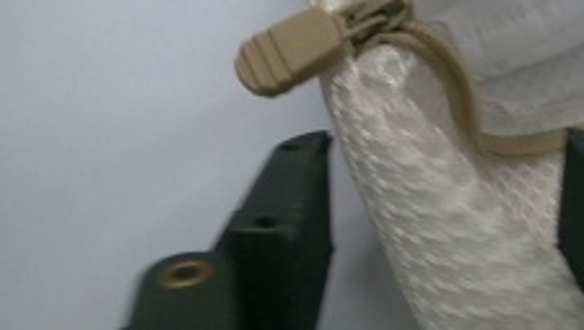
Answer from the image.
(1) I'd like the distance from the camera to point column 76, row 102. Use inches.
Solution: 6.3
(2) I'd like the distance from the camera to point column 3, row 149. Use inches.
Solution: 6.1
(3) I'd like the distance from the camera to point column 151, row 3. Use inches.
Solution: 6.9
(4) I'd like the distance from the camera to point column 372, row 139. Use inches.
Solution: 3.1
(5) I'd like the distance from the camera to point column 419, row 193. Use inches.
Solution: 3.0
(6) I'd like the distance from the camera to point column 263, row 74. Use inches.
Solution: 3.2
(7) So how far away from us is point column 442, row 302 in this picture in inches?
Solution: 3.0
